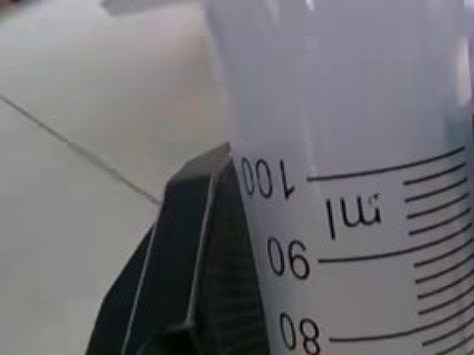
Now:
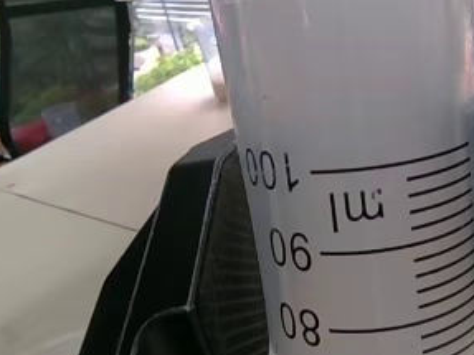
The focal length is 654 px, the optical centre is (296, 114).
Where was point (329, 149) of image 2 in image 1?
moved
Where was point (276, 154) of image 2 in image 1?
moved
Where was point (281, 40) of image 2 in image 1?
moved
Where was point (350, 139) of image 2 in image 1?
moved
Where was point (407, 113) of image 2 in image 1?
moved
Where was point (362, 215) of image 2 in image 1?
moved
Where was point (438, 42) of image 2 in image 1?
moved
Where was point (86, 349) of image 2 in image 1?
on the gripper
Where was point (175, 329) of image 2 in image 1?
on the gripper
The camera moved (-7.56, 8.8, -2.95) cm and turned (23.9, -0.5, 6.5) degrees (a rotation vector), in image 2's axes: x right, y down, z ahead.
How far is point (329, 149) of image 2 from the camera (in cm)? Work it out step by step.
In image 1: it moved, so can't triangulate
Depth by eye ≈ 7.6 cm
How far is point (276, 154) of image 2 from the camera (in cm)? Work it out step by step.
In image 1: it moved, so can't triangulate
Depth by eye ≈ 7.8 cm
